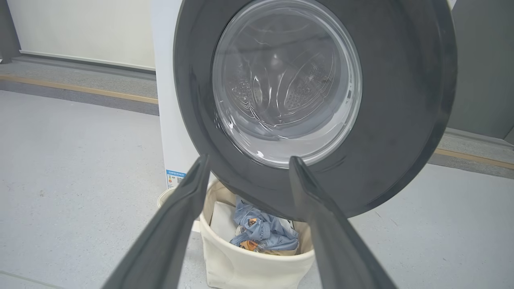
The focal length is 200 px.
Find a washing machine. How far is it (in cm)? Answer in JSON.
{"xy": [313, 79], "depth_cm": 46.5}
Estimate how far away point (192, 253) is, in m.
0.558
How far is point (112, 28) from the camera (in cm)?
127.5
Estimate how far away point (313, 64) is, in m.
0.447
